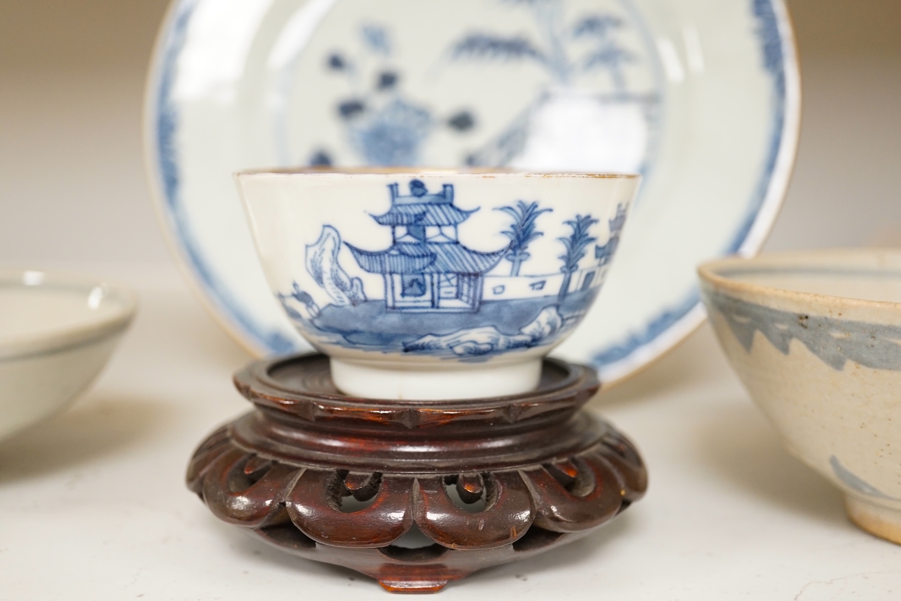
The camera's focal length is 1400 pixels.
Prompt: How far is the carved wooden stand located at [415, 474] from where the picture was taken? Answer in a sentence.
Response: Seen from the camera, the carved wooden stand located at [415, 474] lies at a depth of 11.7 in.

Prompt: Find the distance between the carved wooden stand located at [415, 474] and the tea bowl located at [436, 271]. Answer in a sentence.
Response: Measured point to point, the carved wooden stand located at [415, 474] and the tea bowl located at [436, 271] are 1.7 in apart.

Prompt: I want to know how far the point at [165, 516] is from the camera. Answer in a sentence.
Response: Along the camera's viewing axis, the point at [165, 516] is 13.1 in out.

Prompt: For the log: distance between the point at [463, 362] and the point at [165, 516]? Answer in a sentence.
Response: distance from the point at [463, 362] to the point at [165, 516] is roughly 3.3 in

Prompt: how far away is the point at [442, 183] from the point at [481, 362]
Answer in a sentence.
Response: The distance separating the point at [481, 362] and the point at [442, 183] is roughly 1.7 in.

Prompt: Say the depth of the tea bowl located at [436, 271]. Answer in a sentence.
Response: Relative to the camera, the tea bowl located at [436, 271] sits at a depth of 11.5 in.

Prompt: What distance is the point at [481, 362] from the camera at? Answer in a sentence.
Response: The range from the camera to the point at [481, 362] is 12.2 in.

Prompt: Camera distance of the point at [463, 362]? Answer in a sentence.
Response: From the viewpoint of this photo, the point at [463, 362] is 12.1 in away.

